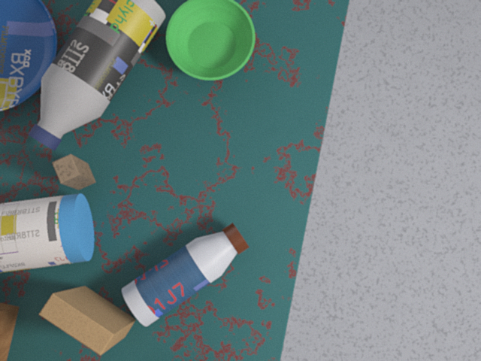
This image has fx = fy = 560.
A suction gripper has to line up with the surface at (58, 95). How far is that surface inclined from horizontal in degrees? 30
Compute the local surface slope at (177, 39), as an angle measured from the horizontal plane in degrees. 50
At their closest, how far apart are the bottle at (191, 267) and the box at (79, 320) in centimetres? 1
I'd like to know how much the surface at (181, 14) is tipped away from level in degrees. 59
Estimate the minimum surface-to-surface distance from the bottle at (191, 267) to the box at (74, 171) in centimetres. 11
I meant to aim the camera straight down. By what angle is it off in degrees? 7
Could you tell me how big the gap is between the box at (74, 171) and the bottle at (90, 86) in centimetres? 2
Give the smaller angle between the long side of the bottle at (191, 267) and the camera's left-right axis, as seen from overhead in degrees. 34
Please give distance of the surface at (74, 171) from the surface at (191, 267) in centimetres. 14
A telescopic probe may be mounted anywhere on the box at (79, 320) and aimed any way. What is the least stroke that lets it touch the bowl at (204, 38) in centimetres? 24
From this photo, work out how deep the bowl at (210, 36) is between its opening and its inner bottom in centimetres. 2
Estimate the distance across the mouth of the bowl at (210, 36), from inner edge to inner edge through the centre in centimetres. 9
